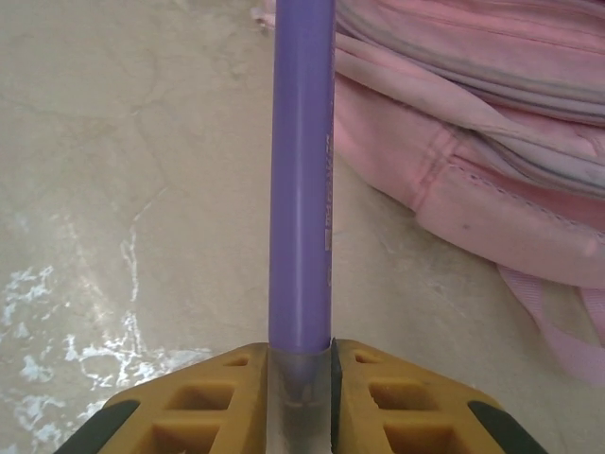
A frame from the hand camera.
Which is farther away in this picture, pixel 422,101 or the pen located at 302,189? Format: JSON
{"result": "pixel 422,101"}

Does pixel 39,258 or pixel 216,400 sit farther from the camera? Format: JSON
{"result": "pixel 39,258"}

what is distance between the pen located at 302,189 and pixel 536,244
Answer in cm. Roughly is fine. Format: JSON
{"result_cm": 11}

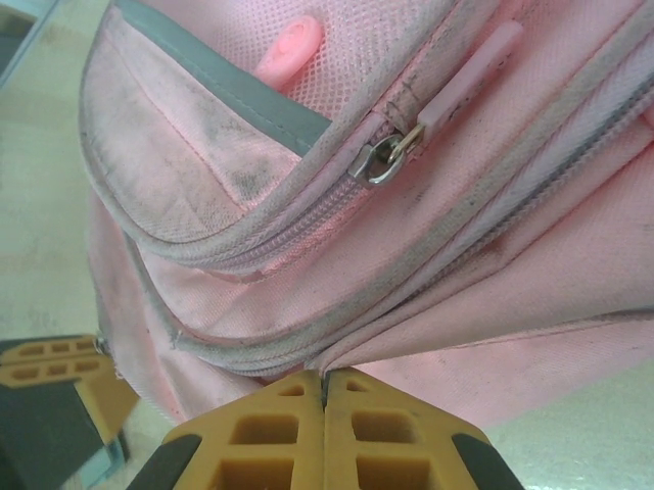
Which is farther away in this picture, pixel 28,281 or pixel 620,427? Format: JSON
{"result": "pixel 28,281"}

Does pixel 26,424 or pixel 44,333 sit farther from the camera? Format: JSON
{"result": "pixel 44,333"}

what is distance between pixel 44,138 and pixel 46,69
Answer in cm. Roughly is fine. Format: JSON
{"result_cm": 8}

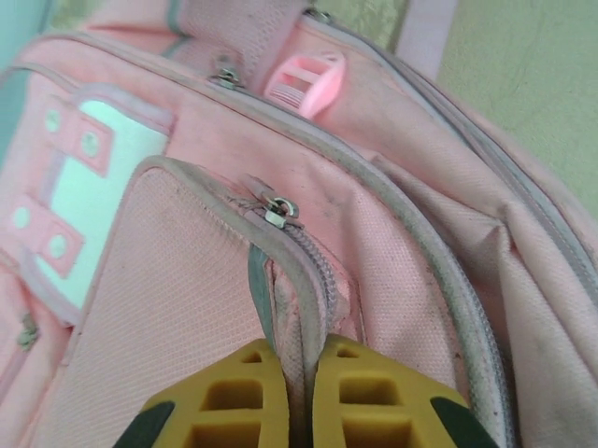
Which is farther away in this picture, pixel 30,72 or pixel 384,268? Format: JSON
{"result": "pixel 30,72"}

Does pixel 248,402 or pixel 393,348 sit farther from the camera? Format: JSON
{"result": "pixel 393,348"}

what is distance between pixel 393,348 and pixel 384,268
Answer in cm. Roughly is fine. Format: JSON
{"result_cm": 2}

